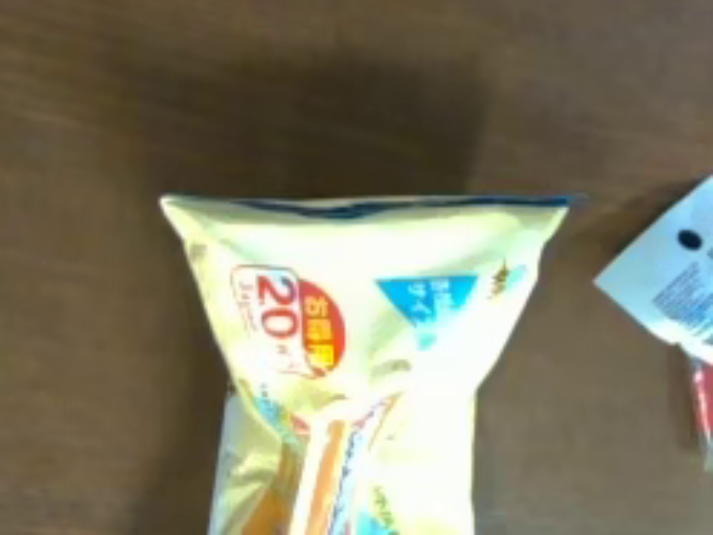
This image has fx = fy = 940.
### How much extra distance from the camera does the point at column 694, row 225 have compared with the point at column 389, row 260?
Estimated 6.9 centimetres.

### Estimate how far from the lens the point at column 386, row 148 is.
About 35.1 centimetres.

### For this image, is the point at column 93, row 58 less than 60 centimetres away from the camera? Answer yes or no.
yes

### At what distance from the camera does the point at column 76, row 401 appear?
Looks like 34.4 centimetres.

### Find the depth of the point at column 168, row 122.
The point at column 168, row 122 sits about 33.9 centimetres away.

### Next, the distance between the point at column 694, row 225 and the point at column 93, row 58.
approx 23.5 centimetres

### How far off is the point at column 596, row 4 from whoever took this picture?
Depth: 35.7 centimetres.

